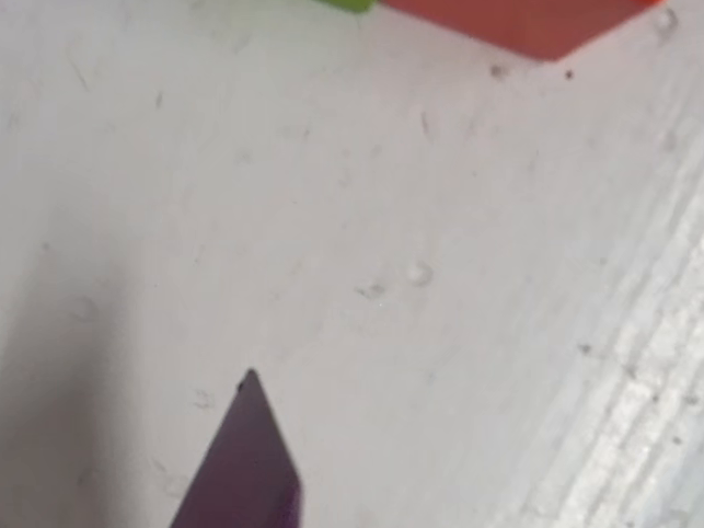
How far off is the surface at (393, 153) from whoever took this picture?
About 12.5 centimeters from the camera.
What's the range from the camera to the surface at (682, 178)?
That's 13.3 centimeters.
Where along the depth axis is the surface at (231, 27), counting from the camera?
Approximately 12.0 centimeters.
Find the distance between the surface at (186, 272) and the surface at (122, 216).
Straight line: 1.4 centimeters.
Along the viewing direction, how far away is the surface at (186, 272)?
The camera is 11.9 centimeters from the surface at (186, 272).
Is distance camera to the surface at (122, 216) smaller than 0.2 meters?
Yep
